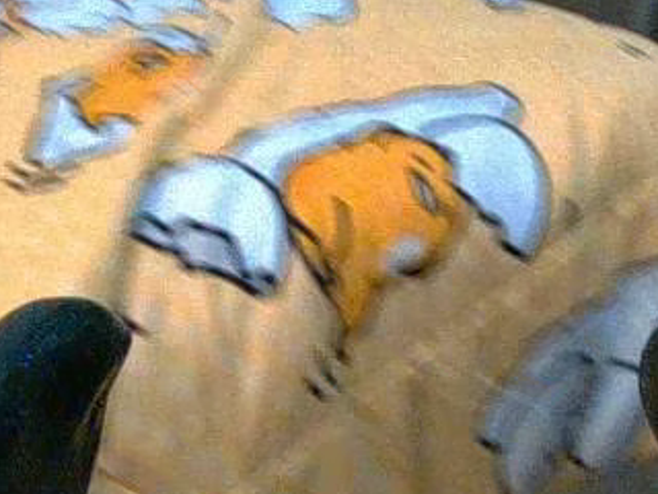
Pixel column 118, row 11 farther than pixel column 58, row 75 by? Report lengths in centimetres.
16.6 centimetres.
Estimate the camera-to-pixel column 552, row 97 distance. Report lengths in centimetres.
66.9 centimetres.
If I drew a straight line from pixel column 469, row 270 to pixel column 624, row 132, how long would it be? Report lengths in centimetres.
21.4 centimetres.
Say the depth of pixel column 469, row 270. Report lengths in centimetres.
55.2 centimetres.
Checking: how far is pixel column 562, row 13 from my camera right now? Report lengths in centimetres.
83.6 centimetres.
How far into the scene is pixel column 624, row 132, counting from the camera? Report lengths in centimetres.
67.2 centimetres.
